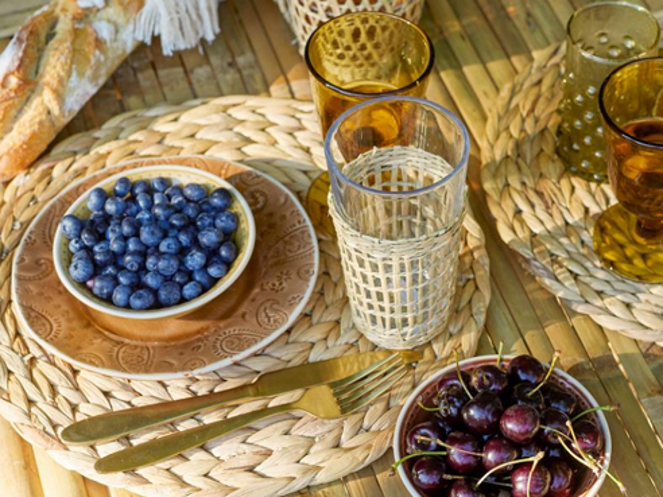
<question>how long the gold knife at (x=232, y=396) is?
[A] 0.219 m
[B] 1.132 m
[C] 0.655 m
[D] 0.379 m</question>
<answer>A</answer>
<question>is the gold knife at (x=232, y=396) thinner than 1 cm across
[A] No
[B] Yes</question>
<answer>A</answer>
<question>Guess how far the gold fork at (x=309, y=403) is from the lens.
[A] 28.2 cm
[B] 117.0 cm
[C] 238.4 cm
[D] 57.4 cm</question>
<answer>B</answer>
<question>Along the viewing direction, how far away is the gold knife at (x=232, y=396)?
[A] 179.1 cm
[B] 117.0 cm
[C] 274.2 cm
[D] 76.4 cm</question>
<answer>B</answer>
